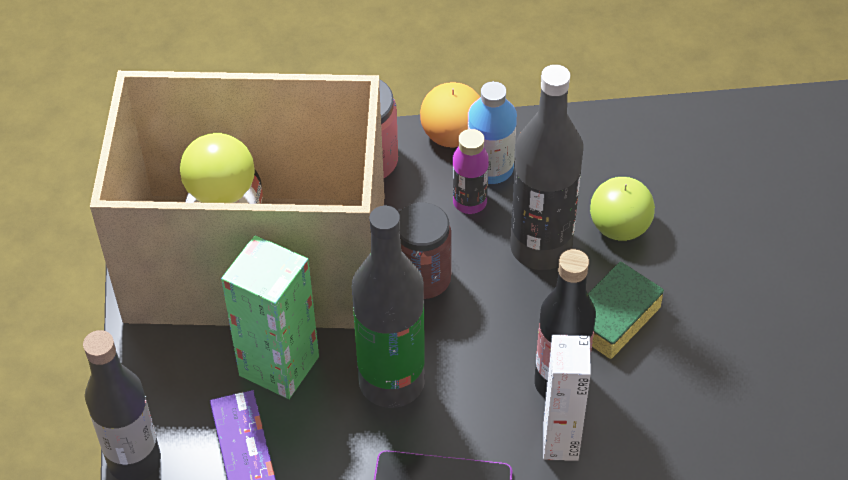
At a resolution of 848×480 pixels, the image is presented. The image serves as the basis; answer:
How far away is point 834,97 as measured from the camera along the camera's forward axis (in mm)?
2076

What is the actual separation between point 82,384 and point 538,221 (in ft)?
3.57

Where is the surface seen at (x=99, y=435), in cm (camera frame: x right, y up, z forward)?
(-34.4, -20.7, 167.2)

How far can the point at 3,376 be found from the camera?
8.650 feet

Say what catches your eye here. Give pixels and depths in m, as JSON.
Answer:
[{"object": "sponge", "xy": [622, 307], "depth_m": 1.830}]

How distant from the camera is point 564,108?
172.0 cm

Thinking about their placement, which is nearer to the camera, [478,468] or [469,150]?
[478,468]

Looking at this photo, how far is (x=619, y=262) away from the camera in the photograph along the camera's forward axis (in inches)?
73.62

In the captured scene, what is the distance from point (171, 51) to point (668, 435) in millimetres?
1639

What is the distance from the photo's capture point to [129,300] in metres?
1.83

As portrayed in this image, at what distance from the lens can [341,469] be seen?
1744 millimetres

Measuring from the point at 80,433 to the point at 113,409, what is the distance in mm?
986

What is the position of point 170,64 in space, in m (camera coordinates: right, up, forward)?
(-0.493, 0.341, 3.070)

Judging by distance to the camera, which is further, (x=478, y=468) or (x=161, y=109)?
(x=161, y=109)

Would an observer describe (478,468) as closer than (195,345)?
Yes

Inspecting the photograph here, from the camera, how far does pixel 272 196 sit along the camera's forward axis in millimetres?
1972

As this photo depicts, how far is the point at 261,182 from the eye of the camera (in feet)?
6.40

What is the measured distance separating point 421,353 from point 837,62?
1.61m
